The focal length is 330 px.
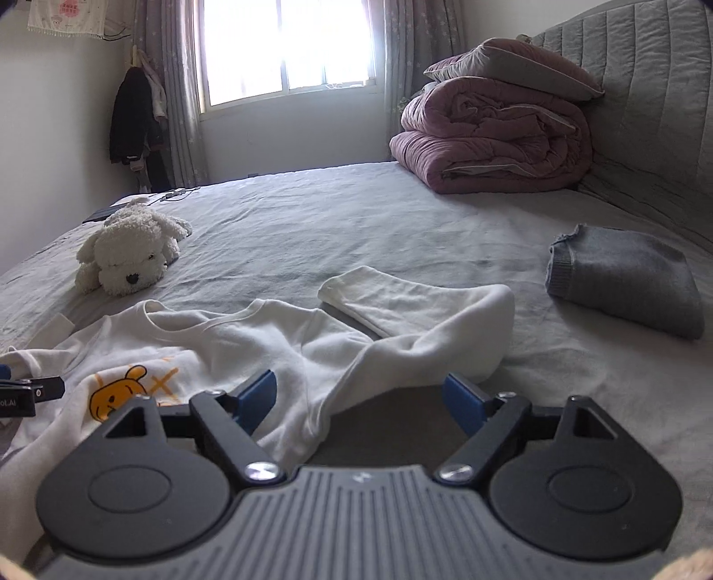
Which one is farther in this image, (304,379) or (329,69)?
(329,69)

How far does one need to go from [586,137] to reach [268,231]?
880 mm

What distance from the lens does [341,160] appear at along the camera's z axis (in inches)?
90.68

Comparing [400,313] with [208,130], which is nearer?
[400,313]

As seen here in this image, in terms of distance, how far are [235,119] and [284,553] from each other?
106.11 inches

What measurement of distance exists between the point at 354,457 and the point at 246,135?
8.431 ft

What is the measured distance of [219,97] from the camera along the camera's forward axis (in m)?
2.157

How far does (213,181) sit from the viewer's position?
2.360 metres

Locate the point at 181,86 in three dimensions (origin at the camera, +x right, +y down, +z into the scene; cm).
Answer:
(-132.2, -155.7, 184.0)

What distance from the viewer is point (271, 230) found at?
0.605m

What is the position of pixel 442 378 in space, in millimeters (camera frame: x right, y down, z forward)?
(52, 51, 200)

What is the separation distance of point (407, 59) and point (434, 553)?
8.005ft

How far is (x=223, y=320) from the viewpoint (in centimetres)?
29.1

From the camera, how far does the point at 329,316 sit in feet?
1.036

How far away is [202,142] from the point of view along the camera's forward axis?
2174 mm

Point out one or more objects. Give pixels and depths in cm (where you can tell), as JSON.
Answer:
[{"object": "rolled pink blanket", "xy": [495, 138], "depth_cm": 73.4}, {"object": "gray bed", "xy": [334, 223], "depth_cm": 60.3}, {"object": "headboard", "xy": [660, 98]}, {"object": "folded gray cloth", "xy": [624, 281], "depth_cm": 25.3}]

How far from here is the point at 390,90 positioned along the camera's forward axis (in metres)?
1.928

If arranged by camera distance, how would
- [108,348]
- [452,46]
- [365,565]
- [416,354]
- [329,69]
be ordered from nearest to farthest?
[365,565] → [416,354] → [108,348] → [452,46] → [329,69]
